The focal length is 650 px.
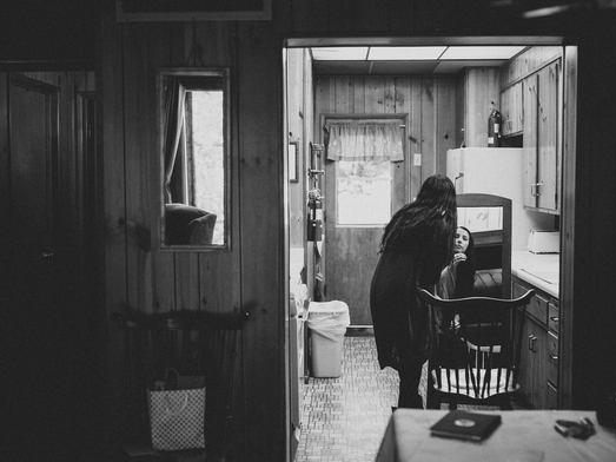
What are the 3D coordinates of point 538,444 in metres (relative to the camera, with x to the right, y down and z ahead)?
(0.62, 0.57, 1.75)

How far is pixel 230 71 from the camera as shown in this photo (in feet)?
8.80

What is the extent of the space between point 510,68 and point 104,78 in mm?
3749

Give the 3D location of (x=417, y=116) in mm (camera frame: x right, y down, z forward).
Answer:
(1064, -1116, 6269)

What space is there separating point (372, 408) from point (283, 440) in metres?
1.52

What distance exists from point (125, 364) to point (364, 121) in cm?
410

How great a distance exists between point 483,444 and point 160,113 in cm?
180

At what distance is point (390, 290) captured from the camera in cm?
338

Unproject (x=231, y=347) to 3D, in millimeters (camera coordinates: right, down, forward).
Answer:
(-309, 468, 2636)

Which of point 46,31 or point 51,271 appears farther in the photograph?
point 51,271

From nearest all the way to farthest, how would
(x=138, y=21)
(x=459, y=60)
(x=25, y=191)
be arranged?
(x=138, y=21) < (x=25, y=191) < (x=459, y=60)

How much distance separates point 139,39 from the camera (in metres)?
2.71

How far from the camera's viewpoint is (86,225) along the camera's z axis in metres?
4.49

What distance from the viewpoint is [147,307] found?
9.13 ft

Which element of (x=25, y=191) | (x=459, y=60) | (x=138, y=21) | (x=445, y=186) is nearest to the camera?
(x=138, y=21)

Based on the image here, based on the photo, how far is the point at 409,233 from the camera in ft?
11.1

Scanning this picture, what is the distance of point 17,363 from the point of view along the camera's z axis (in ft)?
13.4

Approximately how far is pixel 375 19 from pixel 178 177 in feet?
3.43

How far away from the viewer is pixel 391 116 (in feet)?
20.6

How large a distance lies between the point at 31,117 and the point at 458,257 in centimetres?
281

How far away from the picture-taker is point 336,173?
642 centimetres

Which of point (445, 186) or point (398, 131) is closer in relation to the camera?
point (445, 186)

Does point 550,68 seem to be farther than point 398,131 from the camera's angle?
No
